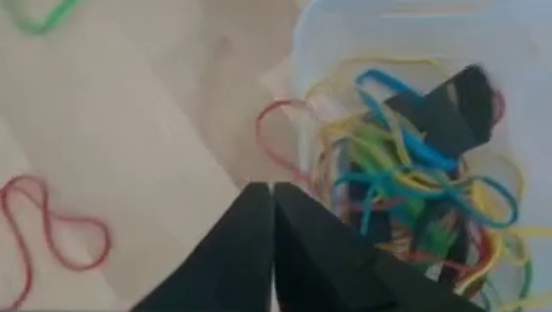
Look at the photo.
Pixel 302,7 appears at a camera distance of 32.0 cm.
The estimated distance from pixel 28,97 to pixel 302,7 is 17.7 cm.
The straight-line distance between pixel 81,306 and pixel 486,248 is 21.9 cm.
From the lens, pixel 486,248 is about 27.6 cm away.
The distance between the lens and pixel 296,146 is 31.2 cm.
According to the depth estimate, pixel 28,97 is 30.5 cm from the camera.
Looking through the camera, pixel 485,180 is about 30.3 cm away.
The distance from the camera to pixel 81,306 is 29.6 cm.
